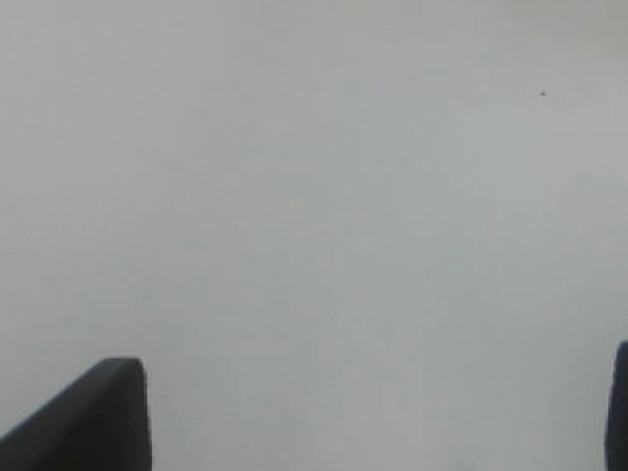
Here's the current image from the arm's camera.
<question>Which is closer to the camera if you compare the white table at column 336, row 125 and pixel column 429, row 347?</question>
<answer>pixel column 429, row 347</answer>
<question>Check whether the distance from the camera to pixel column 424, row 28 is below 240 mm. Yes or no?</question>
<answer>No</answer>
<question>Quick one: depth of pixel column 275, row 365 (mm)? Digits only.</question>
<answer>358</answer>
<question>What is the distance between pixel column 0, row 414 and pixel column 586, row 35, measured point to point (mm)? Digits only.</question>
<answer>353</answer>
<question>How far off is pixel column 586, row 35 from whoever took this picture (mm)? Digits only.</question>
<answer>452</answer>
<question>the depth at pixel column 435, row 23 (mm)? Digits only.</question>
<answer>460</answer>
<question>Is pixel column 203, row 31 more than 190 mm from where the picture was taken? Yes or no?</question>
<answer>Yes</answer>
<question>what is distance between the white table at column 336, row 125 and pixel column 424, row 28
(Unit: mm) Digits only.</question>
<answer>86</answer>
